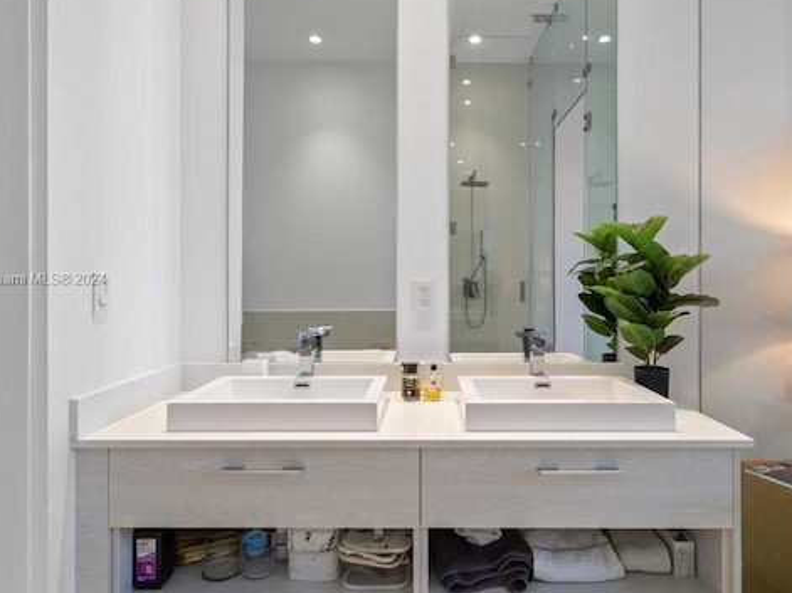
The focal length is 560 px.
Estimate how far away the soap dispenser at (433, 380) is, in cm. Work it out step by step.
Edges: (432, 363), (432, 401)
Real size ≈ 12.3 cm
Size in the image = 401 − 363 = 38 px
Depth = focal length × real size / size in the image = 560 × 12.3 / 38 = 181.3 cm
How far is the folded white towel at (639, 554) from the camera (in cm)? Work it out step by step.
Edges: (608, 532), (671, 571)
Real size ≈ 19.3 cm
Size in the image = √((671 − 608)² + (571 − 532)²) = 74 px
Depth = focal length × real size / size in the image = 560 × 19.3 / 74 = 146.1 cm
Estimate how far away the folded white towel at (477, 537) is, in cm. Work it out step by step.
Edges: (454, 532), (502, 534)
Real size ≈ 12.4 cm
Size in the image = √((502 − 454)² + (534 − 532)²) = 48 px
Depth = focal length × real size / size in the image = 560 × 12.4 / 48 = 144.7 cm
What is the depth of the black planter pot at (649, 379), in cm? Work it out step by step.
Edges: (633, 378), (669, 378)
Real size ≈ 10.7 cm
Size in the image = 669 − 633 = 36 px
Depth = focal length × real size / size in the image = 560 × 10.7 / 36 = 166.4 cm
